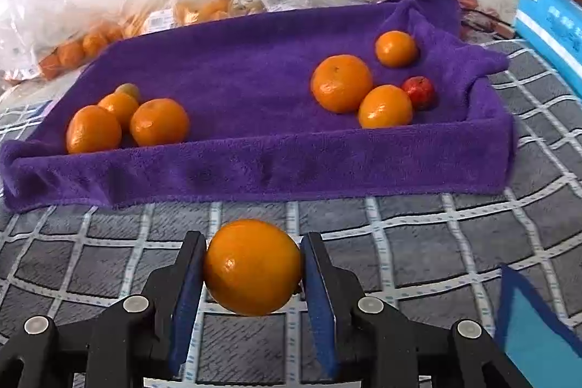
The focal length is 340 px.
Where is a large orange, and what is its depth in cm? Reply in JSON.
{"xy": [251, 260], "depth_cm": 10.1}
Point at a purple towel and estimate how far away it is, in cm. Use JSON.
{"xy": [260, 140], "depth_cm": 16.7}
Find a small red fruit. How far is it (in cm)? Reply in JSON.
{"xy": [417, 86], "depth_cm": 20.5}
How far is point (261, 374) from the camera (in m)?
0.112
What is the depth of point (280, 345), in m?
0.121
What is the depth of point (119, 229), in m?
0.185
